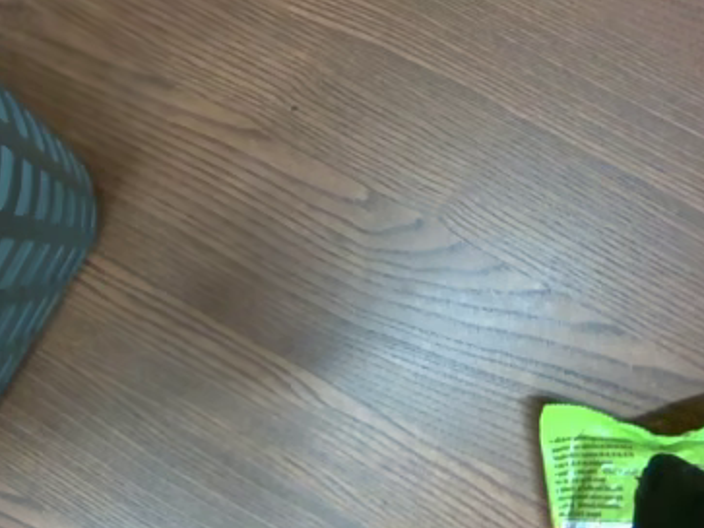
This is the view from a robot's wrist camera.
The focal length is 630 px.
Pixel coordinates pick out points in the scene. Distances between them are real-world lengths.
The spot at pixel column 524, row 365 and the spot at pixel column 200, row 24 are 307 mm apart.
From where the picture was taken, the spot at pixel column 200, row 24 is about 409 mm away.
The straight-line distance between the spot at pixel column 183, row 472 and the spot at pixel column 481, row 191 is 266 mm.
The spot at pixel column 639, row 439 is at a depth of 414 mm.
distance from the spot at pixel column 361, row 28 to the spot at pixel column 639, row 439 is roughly 318 mm
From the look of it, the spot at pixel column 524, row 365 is 416 mm from the camera.
